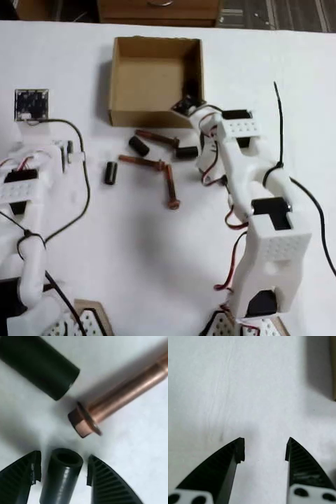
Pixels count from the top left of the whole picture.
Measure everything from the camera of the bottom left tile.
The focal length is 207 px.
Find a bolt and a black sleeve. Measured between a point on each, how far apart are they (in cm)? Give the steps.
Bolt: at (123, 394), depth ~ 10.0 cm
Black sleeve: at (61, 481), depth ~ 11.8 cm
Offset across the image ~ 5.5 cm
Depth offset = 11.8 - 10.0 = 1.8 cm
Distance = sqrt(offset across the image**2 + depth offset**2) = sqrt(5.5**2 + 1.8**2) = 5.8 cm
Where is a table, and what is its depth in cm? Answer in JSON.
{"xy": [159, 471], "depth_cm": 12.5}
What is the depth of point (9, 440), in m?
0.12
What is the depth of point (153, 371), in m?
0.10
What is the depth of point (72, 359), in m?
0.10
